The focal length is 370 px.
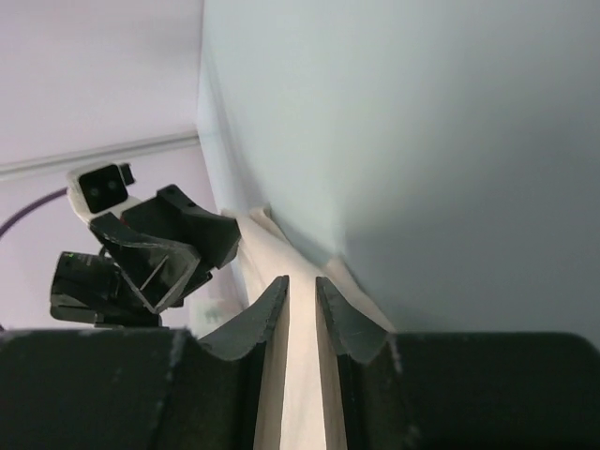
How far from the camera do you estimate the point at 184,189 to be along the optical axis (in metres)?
0.864

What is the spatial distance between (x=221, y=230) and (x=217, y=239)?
1.0 cm

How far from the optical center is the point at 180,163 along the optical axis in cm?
85.7

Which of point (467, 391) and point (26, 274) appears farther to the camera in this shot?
point (26, 274)

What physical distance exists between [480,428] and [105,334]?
0.134 ft

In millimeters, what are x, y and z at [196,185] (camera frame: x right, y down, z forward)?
(-279, -119, 875)

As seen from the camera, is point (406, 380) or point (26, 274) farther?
point (26, 274)

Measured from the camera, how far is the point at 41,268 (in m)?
0.773

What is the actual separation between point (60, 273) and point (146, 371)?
0.405 meters

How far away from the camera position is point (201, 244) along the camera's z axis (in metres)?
0.351

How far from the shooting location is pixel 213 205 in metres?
0.891

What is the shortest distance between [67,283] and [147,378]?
406 millimetres

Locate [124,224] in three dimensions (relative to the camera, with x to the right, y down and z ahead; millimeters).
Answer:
(-170, -9, 325)

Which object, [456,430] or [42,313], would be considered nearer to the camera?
[456,430]

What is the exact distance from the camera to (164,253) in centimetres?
32.0

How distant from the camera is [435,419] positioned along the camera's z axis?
0.122ft

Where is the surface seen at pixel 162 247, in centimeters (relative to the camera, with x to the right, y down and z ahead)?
(-13.1, 1.2, 31.8)

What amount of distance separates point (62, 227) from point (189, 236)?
604 mm

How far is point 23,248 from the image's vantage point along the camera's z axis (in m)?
0.759

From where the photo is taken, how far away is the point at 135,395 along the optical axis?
3.5cm
